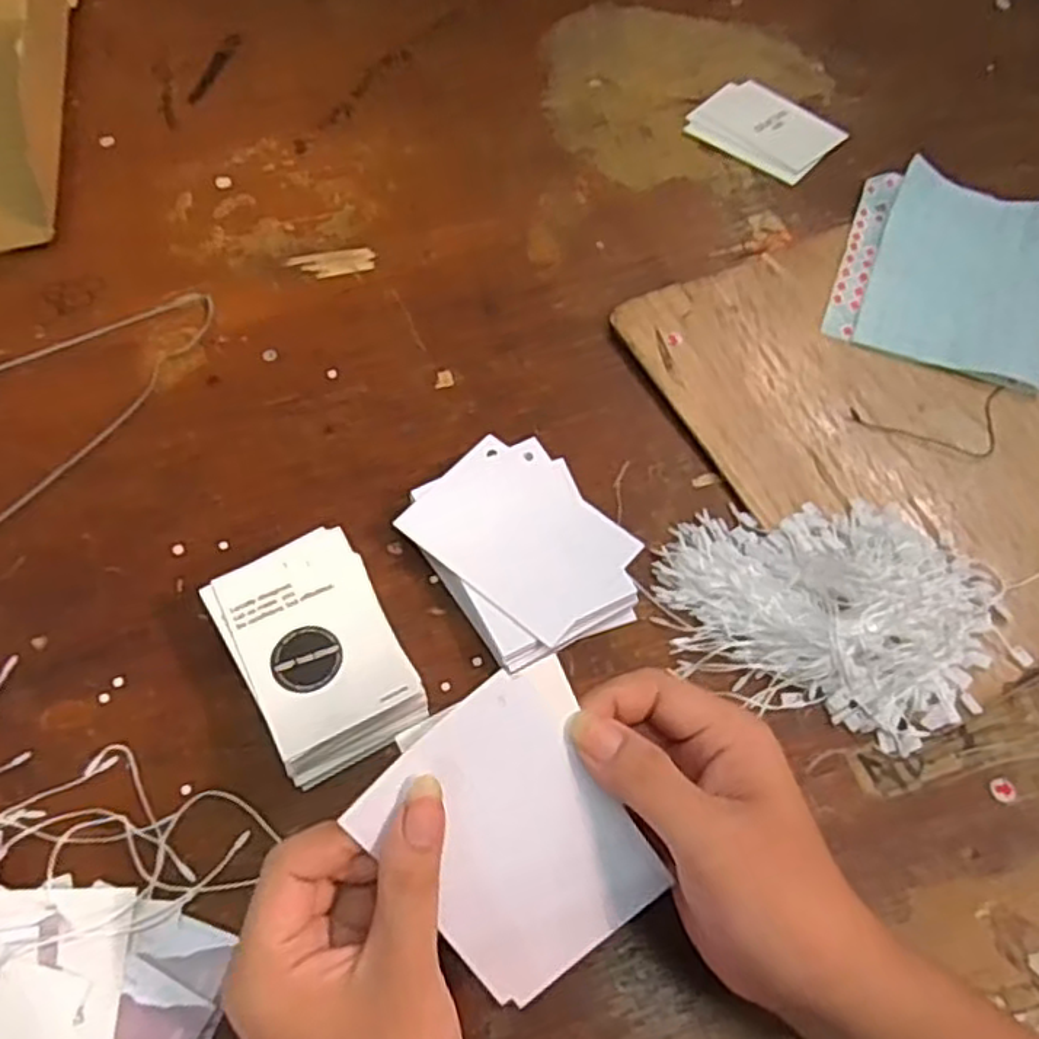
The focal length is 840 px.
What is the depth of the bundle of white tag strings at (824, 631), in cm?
39.2
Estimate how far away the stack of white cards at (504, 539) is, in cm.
41.0
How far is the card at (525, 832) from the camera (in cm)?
28.9
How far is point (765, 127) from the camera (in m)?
0.577
